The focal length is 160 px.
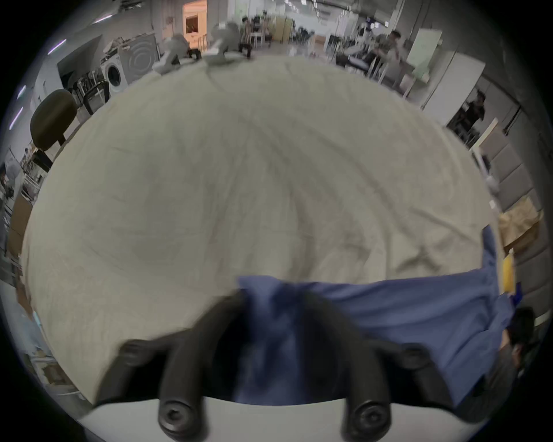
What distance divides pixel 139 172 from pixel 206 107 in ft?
0.424

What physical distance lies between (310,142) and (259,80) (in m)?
0.221

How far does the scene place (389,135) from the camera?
0.217 meters

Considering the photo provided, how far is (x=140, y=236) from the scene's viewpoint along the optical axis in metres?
0.101

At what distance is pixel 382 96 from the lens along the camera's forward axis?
361 millimetres

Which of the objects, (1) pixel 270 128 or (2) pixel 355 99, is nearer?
(1) pixel 270 128

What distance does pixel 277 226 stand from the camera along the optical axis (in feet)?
0.387

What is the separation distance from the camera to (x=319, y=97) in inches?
9.19

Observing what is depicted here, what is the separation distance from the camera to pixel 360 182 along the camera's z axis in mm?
150

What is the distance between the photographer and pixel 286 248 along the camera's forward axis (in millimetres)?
112

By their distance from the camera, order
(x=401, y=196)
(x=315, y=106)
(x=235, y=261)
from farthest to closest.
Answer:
(x=315, y=106)
(x=401, y=196)
(x=235, y=261)

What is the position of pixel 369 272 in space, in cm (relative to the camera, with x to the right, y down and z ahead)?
(7.4, 4.0, 11.1)

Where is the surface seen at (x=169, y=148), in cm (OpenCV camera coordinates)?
(-11.4, -7.8, 14.0)

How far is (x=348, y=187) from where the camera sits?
0.144 m

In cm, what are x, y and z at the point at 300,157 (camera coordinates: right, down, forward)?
(2.4, -6.3, 15.2)

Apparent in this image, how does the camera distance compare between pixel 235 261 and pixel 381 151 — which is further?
pixel 381 151

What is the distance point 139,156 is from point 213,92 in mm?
165

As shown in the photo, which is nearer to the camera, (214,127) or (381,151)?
(214,127)

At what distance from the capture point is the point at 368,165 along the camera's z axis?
165 millimetres

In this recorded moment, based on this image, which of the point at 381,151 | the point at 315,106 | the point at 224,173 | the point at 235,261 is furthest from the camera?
the point at 315,106

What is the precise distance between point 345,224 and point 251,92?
0.249m

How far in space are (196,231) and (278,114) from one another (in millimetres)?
176

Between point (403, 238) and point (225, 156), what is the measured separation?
0.191 meters
